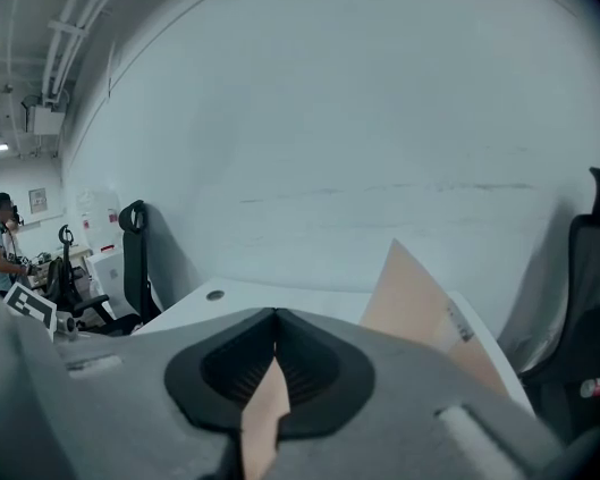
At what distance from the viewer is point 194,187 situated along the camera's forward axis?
0.578 m

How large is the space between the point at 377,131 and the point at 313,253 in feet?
1.292

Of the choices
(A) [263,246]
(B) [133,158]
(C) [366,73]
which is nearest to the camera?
(C) [366,73]

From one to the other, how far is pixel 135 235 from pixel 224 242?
481 millimetres

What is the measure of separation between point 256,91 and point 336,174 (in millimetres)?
369

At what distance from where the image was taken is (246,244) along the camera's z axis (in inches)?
23.34

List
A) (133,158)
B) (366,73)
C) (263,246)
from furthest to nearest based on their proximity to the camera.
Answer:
(133,158) > (263,246) > (366,73)

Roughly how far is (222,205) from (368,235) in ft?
1.615

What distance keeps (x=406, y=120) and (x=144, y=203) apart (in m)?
1.191

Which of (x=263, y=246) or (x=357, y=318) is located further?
(x=263, y=246)

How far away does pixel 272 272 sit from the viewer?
600mm

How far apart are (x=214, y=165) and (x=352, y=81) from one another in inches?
20.34

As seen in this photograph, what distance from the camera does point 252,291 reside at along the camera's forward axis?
1.887ft

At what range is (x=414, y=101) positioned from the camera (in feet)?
1.083

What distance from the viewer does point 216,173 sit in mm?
535

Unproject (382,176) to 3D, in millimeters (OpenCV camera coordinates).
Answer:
(223, -163, 420)

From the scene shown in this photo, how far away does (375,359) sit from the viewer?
0.190ft

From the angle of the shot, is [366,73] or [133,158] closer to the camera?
[366,73]

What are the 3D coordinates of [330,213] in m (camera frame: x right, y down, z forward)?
(0.089, -0.074, 0.487)

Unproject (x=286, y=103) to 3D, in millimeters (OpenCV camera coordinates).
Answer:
(-30, -397, 409)

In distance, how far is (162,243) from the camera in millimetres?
738

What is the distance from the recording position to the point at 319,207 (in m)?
0.489

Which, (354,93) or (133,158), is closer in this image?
(354,93)
